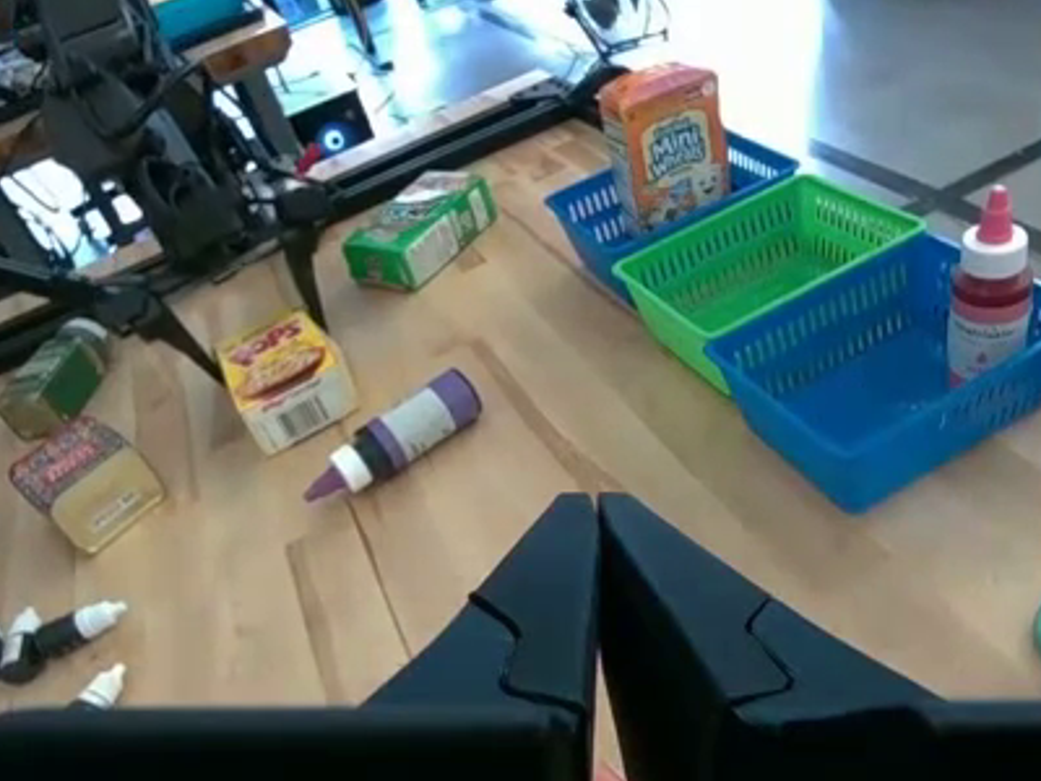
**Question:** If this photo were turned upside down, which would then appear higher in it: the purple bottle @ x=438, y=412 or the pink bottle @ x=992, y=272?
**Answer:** the purple bottle

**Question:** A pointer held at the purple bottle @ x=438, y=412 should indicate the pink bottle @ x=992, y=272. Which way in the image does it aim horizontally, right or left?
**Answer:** right

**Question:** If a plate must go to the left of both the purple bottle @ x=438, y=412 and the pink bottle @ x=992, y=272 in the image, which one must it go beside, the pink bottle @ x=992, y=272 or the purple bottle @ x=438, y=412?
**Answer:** the purple bottle

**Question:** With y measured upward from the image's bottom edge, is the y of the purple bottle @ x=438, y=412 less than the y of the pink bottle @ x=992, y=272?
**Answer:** yes

